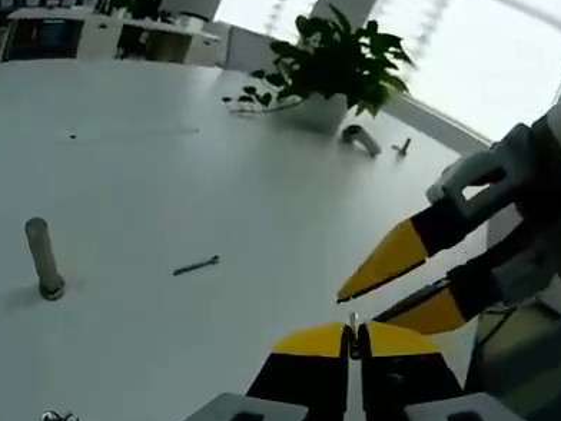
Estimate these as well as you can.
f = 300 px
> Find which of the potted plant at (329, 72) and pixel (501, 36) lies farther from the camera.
pixel (501, 36)
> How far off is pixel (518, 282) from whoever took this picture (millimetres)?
107
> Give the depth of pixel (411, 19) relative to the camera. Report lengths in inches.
79.0
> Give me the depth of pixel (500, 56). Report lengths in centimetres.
162.4
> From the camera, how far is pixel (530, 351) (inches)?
7.7
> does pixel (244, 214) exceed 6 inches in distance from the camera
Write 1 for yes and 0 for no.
1
